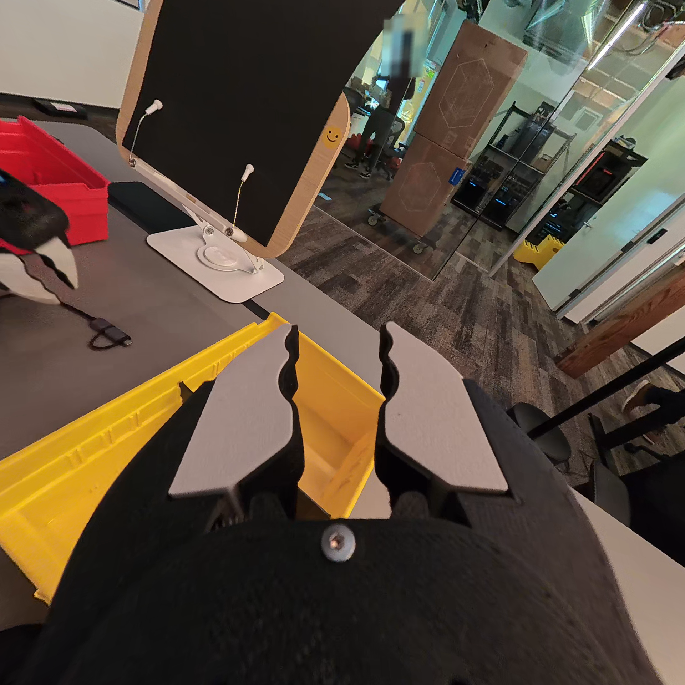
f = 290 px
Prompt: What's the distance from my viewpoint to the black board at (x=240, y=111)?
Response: 38.5cm.

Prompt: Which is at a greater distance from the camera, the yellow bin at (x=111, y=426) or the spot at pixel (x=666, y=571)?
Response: The spot at pixel (x=666, y=571).

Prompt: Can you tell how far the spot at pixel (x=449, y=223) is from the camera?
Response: 477.1cm.

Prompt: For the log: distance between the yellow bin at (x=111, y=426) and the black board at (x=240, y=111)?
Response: 41.1cm.

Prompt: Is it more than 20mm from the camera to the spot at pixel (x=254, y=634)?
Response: Yes.

